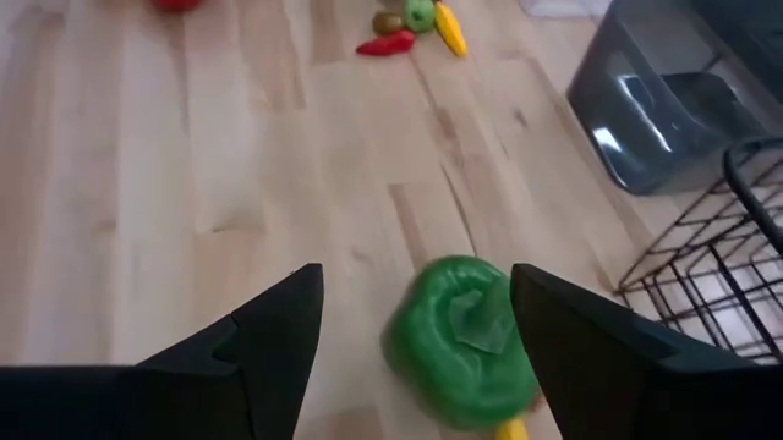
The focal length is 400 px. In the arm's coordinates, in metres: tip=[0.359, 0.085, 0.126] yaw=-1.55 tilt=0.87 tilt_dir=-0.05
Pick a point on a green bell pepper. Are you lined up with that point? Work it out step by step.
Green bell pepper: at (459, 336)
Spot straight below the gripper: (401, 339)
Error right in the picture ≈ 0.025 m
Error up in the picture ≈ 0.000 m
Picture right, in the arm's axes = (cos(yaw), sin(yaw)) = (cos(-1.55), sin(-1.55)) = (0.021, -1.000)
Picture up, in the arm's axes = (-sin(yaw), cos(yaw)) = (1.000, 0.021)
Move = error right × picture right + error up × picture up = 0.025 × (0.021, -1.000) + 0.000 × (1.000, 0.021) = (0.001, -0.025) m
New position = tip + move = (0.359, 0.085) + (0.001, -0.025) = (0.360, 0.060) m
Distance to move = √(0.001² + (-0.025)²) = 0.025 m
Lined up (within 0.02 m)? 0.025 ≥ 0.02, so no
